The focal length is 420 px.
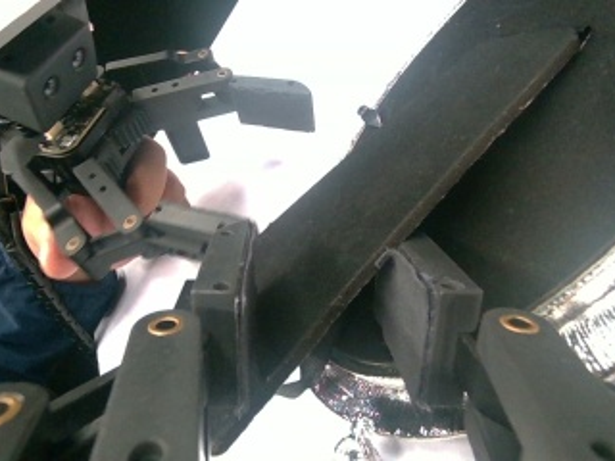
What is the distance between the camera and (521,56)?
10.4 cm

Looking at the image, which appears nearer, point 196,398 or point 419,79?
point 196,398

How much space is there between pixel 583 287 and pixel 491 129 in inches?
1.44

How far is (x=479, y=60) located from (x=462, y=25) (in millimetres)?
31

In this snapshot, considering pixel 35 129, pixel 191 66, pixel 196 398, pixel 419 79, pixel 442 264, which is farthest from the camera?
pixel 191 66

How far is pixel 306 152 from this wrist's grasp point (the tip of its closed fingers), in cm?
11.2

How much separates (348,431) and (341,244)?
0.157 ft

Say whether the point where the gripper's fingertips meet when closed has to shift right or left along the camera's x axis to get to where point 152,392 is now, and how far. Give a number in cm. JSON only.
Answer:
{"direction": "left", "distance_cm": 2.1}

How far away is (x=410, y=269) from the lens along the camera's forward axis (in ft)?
0.258

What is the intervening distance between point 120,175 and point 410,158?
0.497ft

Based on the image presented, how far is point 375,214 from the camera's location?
98 millimetres

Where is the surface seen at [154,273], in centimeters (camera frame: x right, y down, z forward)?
(-10.7, 3.0, 28.5)

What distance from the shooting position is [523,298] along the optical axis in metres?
0.085

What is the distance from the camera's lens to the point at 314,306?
0.090m

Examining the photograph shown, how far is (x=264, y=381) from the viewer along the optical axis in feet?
0.263

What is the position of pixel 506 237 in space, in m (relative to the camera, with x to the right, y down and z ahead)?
(0.043, 0.001, 0.094)

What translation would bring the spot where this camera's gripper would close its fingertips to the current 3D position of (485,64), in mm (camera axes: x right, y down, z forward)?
(46, -51, 3)

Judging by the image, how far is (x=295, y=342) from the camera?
84 millimetres

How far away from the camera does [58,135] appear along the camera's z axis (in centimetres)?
18.2

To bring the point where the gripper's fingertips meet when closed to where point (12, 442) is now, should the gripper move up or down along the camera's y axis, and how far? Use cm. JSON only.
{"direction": "down", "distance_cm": 1.9}

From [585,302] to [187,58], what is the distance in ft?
0.687

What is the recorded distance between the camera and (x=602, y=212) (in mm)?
83

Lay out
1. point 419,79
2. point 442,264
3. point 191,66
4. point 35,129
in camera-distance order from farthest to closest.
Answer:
1. point 191,66
2. point 35,129
3. point 419,79
4. point 442,264

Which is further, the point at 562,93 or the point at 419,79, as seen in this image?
the point at 419,79

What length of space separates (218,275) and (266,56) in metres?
0.287

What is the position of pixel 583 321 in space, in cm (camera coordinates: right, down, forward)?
(4.9, 1.6, 7.8)

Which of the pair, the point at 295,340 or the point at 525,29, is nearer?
the point at 295,340
